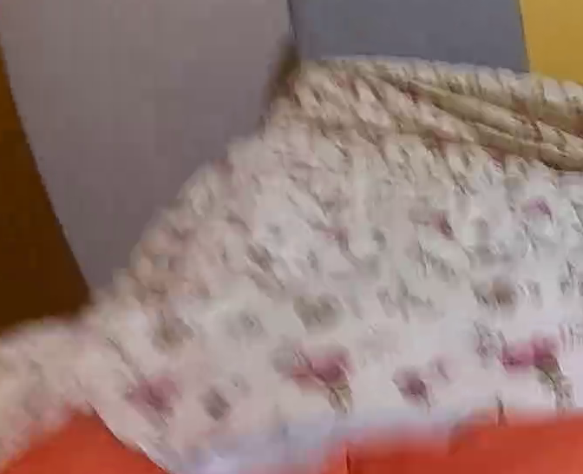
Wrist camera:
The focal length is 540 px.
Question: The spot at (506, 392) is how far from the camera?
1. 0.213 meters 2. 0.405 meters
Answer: 1

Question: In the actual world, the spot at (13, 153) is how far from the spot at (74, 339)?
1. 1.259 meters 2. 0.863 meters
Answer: 1

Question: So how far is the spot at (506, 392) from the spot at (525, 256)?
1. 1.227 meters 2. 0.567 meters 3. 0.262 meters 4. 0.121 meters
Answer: 4

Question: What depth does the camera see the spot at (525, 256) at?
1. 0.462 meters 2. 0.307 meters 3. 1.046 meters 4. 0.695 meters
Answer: 2

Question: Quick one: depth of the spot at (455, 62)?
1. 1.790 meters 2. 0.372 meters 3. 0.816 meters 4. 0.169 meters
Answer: 3

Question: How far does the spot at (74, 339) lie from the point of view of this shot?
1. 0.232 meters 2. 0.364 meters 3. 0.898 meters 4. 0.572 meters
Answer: 2

